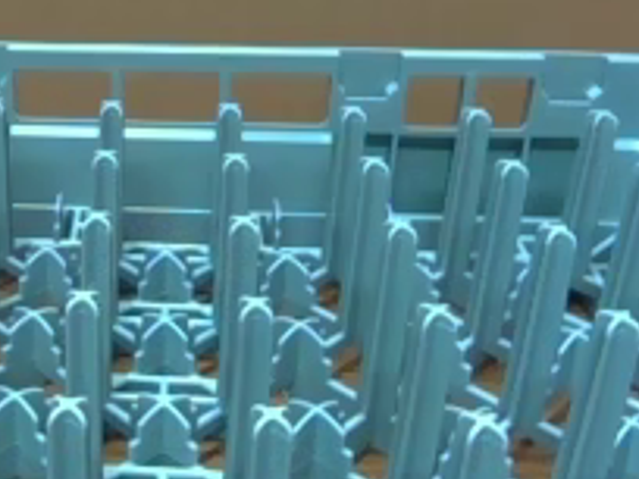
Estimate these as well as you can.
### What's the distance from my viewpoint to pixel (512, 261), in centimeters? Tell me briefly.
Its depth is about 44.6 cm.

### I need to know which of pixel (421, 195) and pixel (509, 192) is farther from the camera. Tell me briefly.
Pixel (421, 195) is deeper.

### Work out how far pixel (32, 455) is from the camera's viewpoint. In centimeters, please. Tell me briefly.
It's roughly 34.5 cm from the lens.

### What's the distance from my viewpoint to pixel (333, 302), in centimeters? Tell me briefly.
Estimated at 49.1 cm.

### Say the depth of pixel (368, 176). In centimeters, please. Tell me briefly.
About 46.3 cm from the camera.

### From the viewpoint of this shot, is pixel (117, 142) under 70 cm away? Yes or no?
yes

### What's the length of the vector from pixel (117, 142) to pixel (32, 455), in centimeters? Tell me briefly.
Just about 17.8 cm.

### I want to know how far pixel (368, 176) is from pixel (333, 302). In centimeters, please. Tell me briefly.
They're about 6.5 cm apart.

